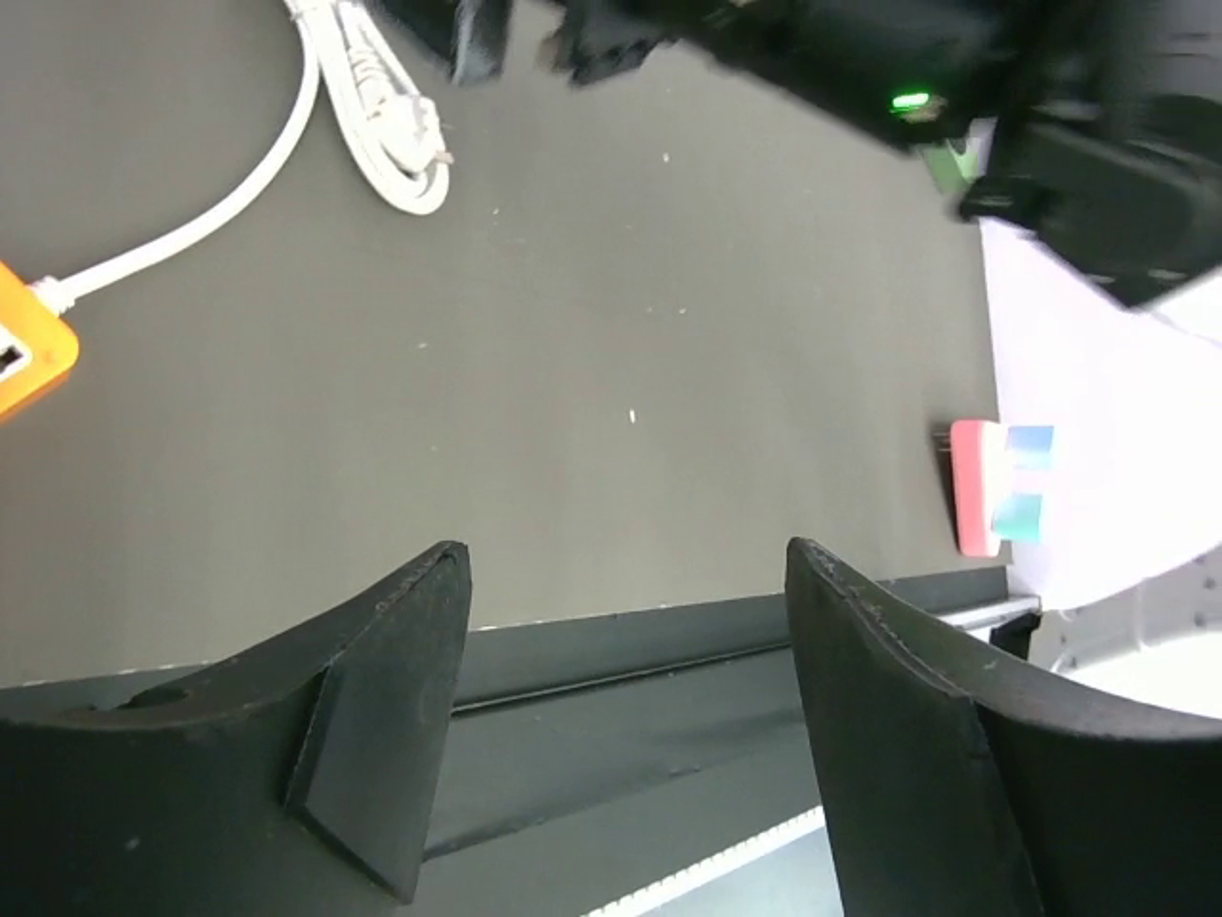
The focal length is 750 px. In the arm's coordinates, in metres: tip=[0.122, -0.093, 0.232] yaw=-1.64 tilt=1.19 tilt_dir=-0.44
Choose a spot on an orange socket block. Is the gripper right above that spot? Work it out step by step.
Orange socket block: pixel (41, 348)
Going straight down, the gripper lands at: (279, 576)
Offset right in the image ≈ -0.091 m
Offset up in the image ≈ 0.073 m
Image right, in the arm's axes = (cos(yaw), sin(yaw)) = (cos(-1.64), sin(-1.64)) = (-0.069, -0.998)
Image up, in the arm's axes = (-sin(yaw), cos(yaw)) = (0.998, -0.069)
Move = offset right × image right + offset up × image up = -0.091 × (-0.069, -0.998) + 0.073 × (0.998, -0.069) = (0.079, 0.086) m
Goal = tip + move = (0.122, -0.093) + (0.079, 0.086) = (0.201, -0.007) m
Distance to move = √(0.079² + 0.086²) = 0.117 m
Lined up (within 0.02 m)? 0.117 ≥ 0.02, so no
